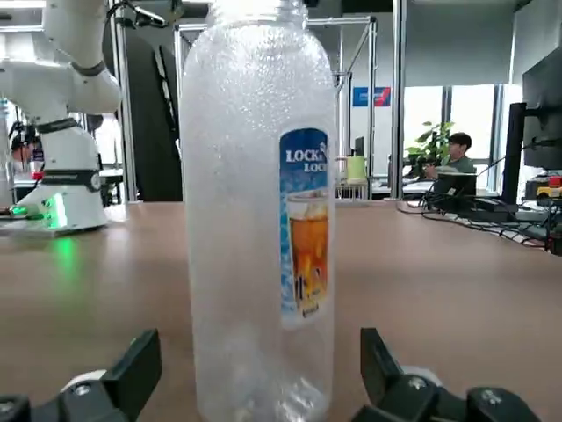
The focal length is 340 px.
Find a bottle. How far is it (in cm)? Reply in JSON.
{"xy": [260, 212], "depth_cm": 16.9}
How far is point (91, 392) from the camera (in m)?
0.095
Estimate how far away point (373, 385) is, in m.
0.118
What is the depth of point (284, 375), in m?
0.183
